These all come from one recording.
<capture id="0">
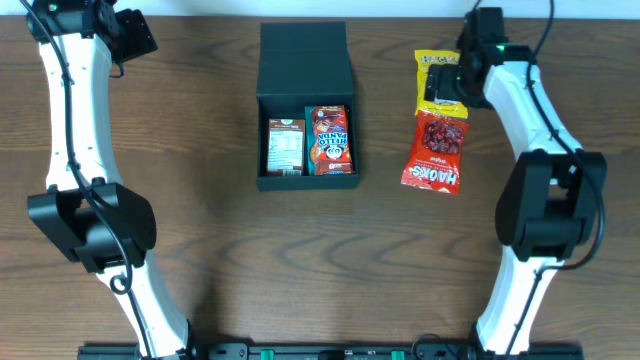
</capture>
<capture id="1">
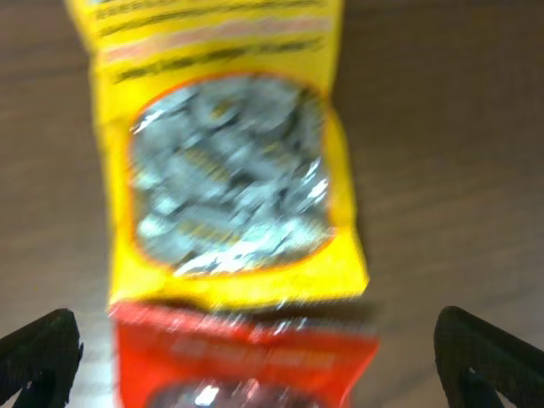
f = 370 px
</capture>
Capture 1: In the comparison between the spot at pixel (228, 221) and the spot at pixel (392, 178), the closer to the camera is the spot at pixel (228, 221).
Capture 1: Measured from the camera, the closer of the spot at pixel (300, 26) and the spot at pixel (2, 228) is the spot at pixel (300, 26).
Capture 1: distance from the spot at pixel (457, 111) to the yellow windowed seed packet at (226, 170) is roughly 0.105 m
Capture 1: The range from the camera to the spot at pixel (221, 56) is 0.136 m.
